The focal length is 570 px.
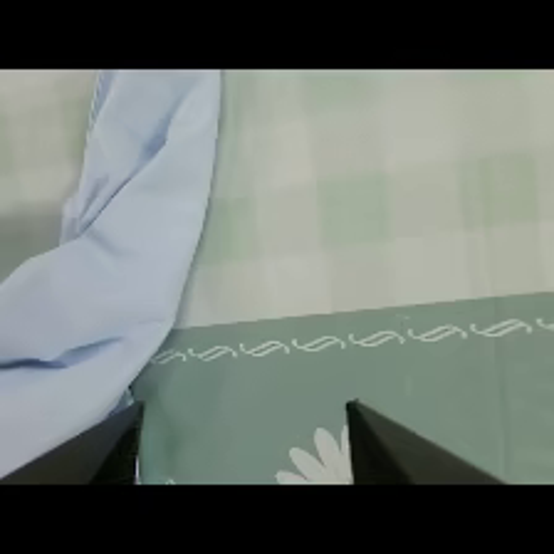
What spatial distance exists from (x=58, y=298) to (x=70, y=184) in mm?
80

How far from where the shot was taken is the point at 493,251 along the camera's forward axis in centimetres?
32.7

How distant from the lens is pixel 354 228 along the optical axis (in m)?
0.343

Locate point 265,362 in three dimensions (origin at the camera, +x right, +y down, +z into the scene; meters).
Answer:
(0.017, 0.035, 0.370)

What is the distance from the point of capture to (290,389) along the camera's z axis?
1.208ft

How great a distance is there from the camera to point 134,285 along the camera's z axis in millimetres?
384

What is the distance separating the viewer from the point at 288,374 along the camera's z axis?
36.7cm

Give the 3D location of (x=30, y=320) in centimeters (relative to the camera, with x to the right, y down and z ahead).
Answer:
(-15.1, 0.9, 40.9)

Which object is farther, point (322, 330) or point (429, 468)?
point (322, 330)

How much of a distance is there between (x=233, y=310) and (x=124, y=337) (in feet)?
0.266

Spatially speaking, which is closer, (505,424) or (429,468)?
(429,468)

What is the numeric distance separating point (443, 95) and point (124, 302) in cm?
23.6

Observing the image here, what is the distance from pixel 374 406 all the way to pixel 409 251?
9.9 centimetres

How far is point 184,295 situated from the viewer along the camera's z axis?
1.235ft

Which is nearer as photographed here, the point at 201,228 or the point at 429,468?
the point at 429,468

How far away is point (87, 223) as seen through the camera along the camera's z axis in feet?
1.266

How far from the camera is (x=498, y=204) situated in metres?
0.323

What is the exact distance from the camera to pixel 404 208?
13.19 inches

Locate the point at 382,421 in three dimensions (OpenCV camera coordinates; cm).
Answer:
(4.3, 3.5, 17.4)

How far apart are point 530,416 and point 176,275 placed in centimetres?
23.3

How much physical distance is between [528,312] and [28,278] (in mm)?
326
